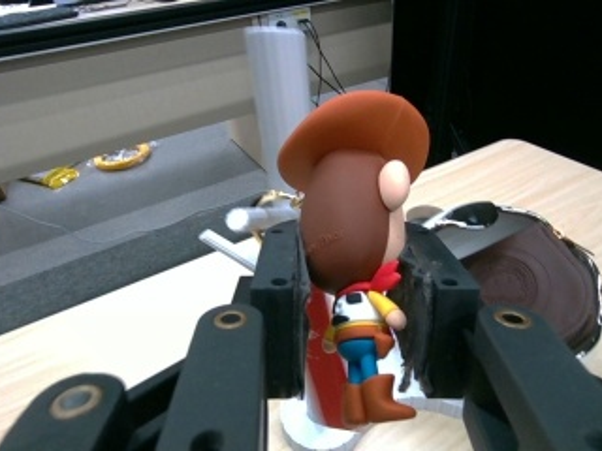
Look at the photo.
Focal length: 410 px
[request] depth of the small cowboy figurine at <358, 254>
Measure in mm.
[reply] It's about 93 millimeters away.
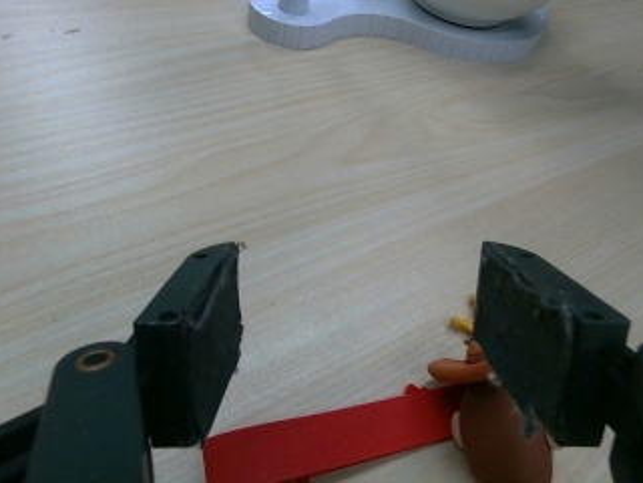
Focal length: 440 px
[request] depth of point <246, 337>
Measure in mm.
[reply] It's about 156 millimeters away.
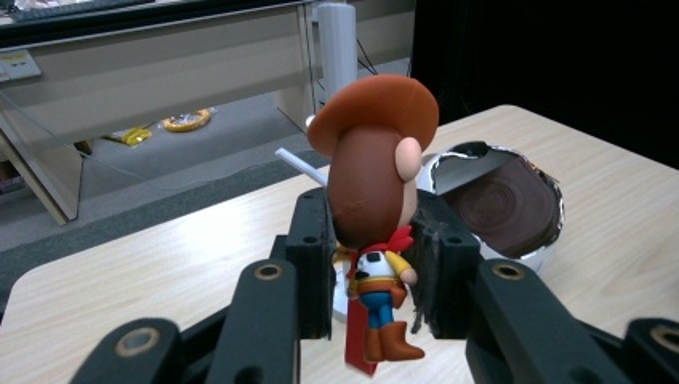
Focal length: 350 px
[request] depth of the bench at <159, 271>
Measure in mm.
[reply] It's about 379 millimeters away.
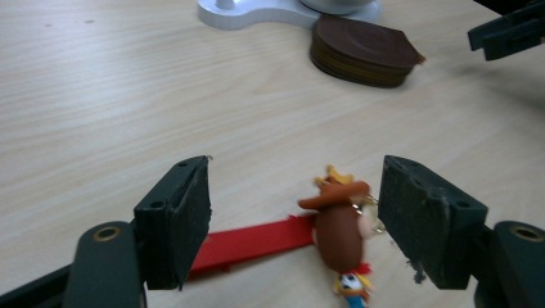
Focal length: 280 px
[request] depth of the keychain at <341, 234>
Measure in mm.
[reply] It's about 136 millimeters away.
